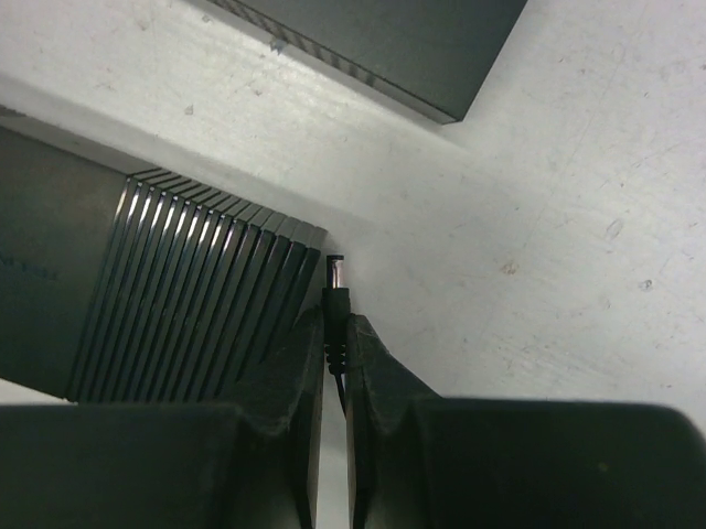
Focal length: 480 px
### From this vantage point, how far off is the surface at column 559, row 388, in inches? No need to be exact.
Its depth is about 6 in.

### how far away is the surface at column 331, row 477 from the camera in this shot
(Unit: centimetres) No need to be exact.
16 cm or so.

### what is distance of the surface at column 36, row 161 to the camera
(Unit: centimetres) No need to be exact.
11 cm.

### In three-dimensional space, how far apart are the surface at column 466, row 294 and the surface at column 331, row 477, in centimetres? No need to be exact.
Straight line: 8 cm.

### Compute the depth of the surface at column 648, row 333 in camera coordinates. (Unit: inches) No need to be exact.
6 in or so.

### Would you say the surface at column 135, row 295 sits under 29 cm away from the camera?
Yes.

